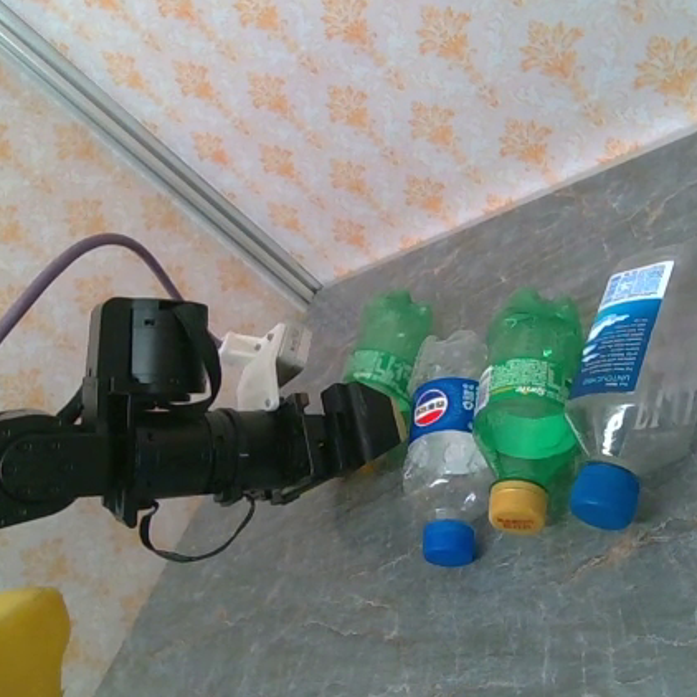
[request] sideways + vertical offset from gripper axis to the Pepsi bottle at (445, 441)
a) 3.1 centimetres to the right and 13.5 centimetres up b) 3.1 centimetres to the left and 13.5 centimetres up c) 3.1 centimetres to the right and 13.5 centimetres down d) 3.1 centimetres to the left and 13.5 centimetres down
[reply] c)
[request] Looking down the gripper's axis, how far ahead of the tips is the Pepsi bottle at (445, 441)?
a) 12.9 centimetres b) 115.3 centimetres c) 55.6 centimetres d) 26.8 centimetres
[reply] d)
